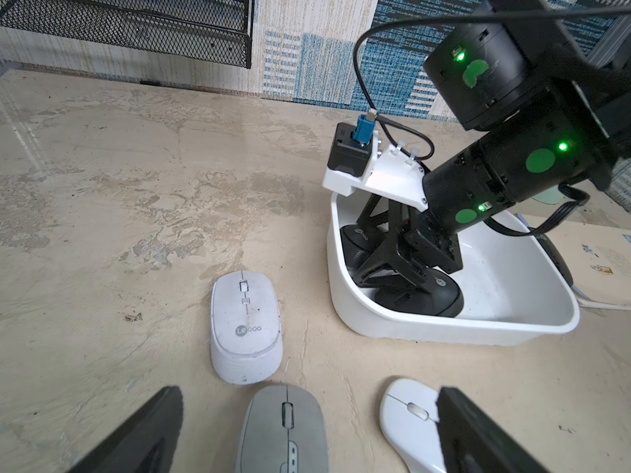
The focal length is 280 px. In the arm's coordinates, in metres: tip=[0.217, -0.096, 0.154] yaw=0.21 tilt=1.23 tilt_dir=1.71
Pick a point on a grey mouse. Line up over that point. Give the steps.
Grey mouse: at (283, 442)
Spot straight below the gripper: (277, 455)
Error right in the image ~ 0.004 m
Error up in the image ~ 0.006 m
Image right, in the arm's axes = (cos(yaw), sin(yaw)) = (cos(0.21), sin(0.21)) = (0.978, 0.208)
Image up, in the arm's axes = (-sin(yaw), cos(yaw)) = (-0.208, 0.978)
Move = error right * image right + error up * image up = 0.004 * (0.978, 0.208) + 0.006 * (-0.208, 0.978) = (0.003, 0.007) m
New position = tip + move = (0.217, -0.096) + (0.003, 0.007) = (0.220, -0.089) m
Distance to move = sqrt(0.003**2 + 0.007**2) = 0.008 m
Lined up to begin with (within 0.02 m)? 0.008 < 0.02, so yes
